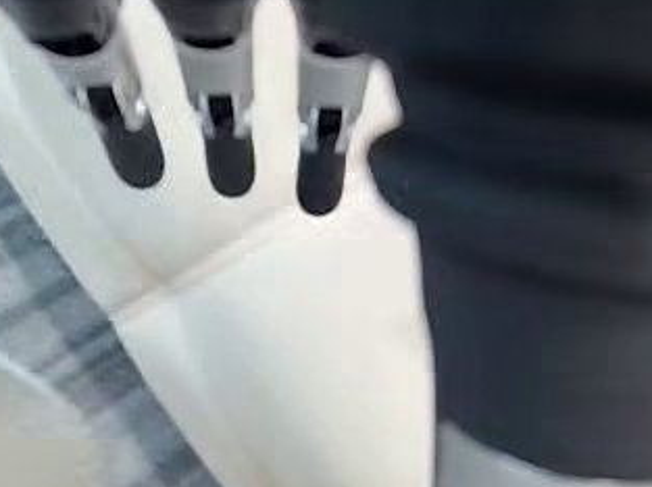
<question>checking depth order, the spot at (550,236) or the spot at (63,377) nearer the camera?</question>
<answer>spot at (550,236)</answer>
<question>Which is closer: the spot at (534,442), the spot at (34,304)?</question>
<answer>spot at (534,442)</answer>
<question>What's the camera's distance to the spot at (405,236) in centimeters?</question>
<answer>33.5</answer>
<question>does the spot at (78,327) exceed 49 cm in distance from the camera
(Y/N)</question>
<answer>Y</answer>
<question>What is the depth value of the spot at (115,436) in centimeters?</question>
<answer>60.8</answer>
